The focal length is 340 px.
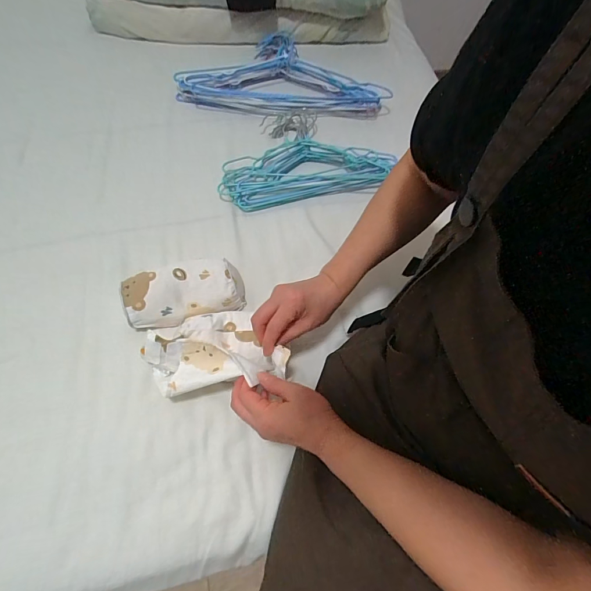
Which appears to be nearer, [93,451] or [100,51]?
[93,451]

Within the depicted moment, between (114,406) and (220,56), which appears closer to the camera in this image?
(114,406)

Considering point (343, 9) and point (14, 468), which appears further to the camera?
point (343, 9)

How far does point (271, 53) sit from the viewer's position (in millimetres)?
784

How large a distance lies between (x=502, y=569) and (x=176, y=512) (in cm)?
32.6

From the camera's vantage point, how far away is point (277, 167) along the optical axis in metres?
0.62

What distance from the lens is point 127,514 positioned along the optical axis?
38.9 centimetres

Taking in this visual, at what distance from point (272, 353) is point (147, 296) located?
185 mm

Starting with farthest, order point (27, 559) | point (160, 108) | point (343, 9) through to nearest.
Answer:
1. point (343, 9)
2. point (160, 108)
3. point (27, 559)

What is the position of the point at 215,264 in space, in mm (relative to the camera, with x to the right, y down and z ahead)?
(-113, -45, 488)

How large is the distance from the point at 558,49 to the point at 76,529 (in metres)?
0.55

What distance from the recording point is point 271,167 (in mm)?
618

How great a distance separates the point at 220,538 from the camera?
1.289ft

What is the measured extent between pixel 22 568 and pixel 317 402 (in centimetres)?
34.4

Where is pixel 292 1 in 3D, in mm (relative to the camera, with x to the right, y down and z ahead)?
(-7, -637, 734)

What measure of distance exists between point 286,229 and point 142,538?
1.496ft

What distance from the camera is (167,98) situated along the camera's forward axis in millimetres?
682

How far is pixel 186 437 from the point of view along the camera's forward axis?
1.419 ft

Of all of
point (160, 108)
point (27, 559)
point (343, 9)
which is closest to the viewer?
point (27, 559)

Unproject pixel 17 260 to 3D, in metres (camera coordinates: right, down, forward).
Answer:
(-0.407, -0.052, 0.510)

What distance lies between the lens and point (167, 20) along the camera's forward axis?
735 millimetres

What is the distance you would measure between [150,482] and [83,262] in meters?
0.32

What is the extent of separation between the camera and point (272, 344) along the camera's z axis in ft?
1.33
